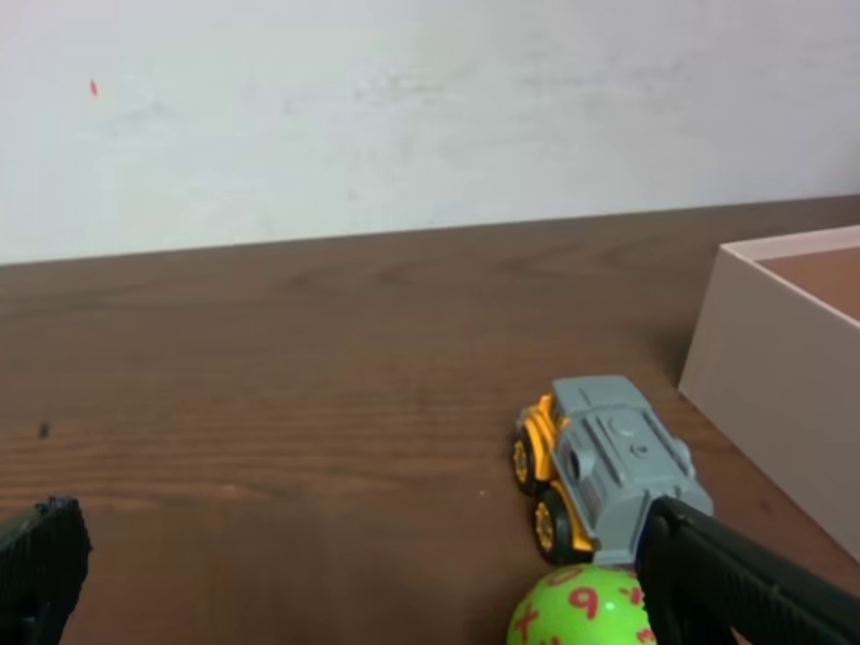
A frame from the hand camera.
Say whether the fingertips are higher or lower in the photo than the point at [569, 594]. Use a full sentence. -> In the photo, the fingertips appear higher than the point at [569, 594].
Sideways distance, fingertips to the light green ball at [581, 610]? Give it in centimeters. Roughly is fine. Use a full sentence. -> The lateral move that lines the hand up with the light green ball at [581, 610] is 7 centimeters to the right.
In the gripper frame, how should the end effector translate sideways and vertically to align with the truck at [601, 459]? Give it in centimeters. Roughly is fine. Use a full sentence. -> Aligning the claw with the truck at [601, 459] in the tool frame takes 10 centimeters to the right and 8 centimeters down.
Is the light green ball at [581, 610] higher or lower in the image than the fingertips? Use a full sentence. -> The light green ball at [581, 610] is lower in the image.
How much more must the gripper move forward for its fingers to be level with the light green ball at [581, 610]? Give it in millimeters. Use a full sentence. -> The along-axis distance from the fingertips to the light green ball at [581, 610] works out to 56 millimeters.
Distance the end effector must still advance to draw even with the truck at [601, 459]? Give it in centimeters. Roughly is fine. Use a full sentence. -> Depth-wise, along the approach, the truck at [601, 459] lies in front of the fingers by 12 centimeters.
